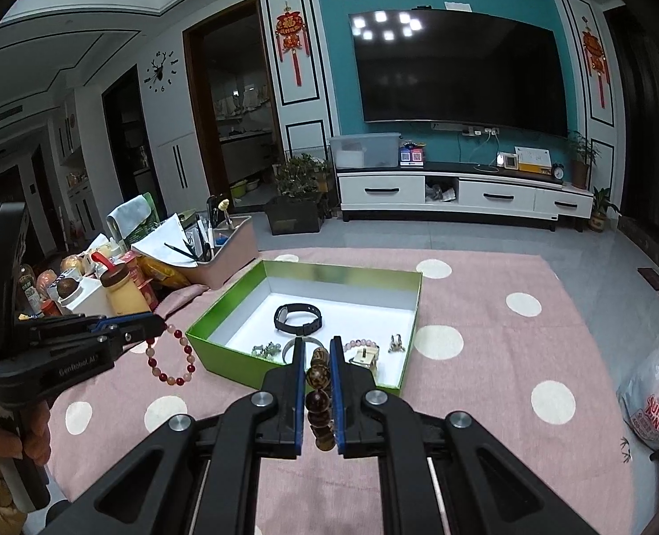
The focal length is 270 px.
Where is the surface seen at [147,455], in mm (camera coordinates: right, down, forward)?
(-44, 46, 44)

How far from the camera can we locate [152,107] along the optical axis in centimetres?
218.5

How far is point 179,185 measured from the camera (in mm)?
2634

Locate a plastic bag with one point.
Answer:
(654, 400)

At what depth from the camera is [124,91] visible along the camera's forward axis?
8.531 feet

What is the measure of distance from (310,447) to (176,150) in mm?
3058

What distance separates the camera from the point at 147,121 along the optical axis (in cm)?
229.0

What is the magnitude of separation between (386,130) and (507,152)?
0.98 metres

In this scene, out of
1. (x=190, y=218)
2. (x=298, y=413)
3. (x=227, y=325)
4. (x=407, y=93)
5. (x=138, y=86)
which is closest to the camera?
(x=298, y=413)

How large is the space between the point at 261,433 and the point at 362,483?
0.22 m

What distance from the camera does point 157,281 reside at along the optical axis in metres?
0.53

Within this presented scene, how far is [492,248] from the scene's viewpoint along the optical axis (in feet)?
4.80

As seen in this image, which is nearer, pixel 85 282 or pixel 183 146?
pixel 85 282

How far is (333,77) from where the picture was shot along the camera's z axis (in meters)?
1.74

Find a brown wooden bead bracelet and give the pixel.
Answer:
(318,394)

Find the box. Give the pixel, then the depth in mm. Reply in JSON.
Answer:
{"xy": [243, 365], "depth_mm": 293}

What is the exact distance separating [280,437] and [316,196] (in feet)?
6.30

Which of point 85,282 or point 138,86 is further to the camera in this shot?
point 138,86

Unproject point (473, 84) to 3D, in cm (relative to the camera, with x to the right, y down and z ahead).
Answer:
(105.2, -132.5, 144.5)

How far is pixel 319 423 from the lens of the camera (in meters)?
0.11
